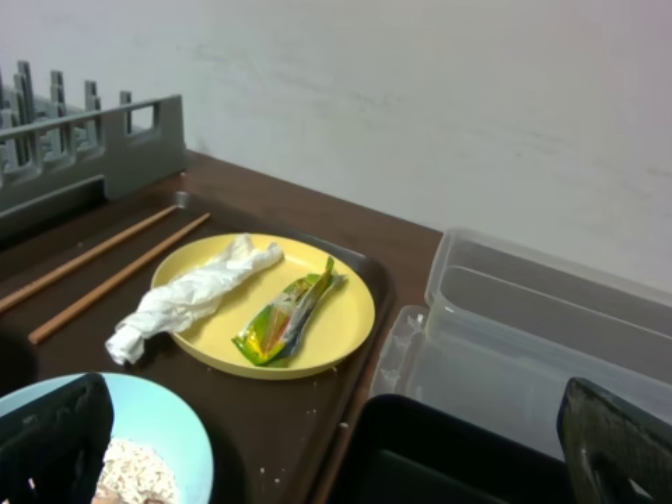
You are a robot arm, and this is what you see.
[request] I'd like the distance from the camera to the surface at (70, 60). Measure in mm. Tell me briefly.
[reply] That's 690 millimeters.
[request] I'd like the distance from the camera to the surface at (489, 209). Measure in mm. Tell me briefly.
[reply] That's 584 millimeters.
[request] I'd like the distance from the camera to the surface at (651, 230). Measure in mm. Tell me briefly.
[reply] That's 536 millimeters.
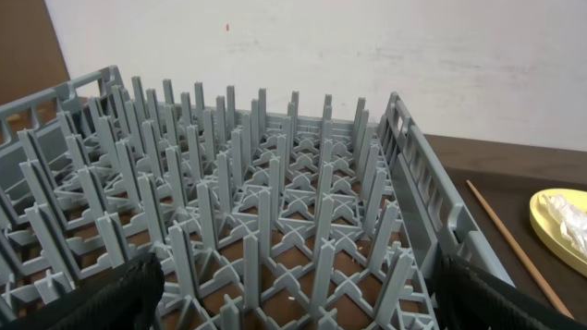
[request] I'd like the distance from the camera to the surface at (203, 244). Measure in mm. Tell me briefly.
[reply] That's 289 millimeters.
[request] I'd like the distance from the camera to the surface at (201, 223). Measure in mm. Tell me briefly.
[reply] That's 274 millimeters.
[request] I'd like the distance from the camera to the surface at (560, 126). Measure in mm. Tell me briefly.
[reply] That's 559 millimeters.
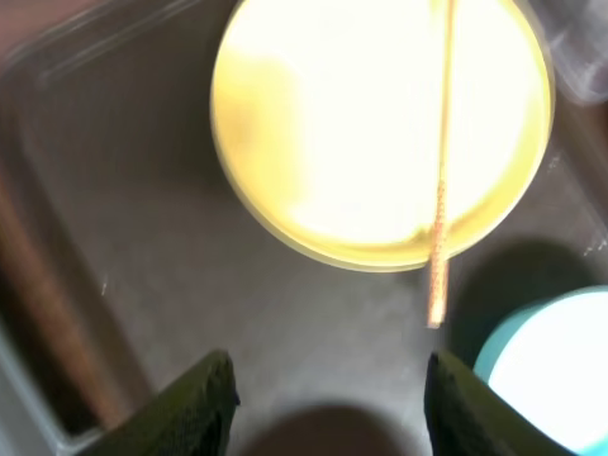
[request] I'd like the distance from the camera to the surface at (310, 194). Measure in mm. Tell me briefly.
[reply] That's 235 millimeters.
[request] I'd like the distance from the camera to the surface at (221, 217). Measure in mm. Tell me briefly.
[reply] That's 238 millimeters.
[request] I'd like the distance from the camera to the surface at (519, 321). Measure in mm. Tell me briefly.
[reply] That's 208 millimeters.
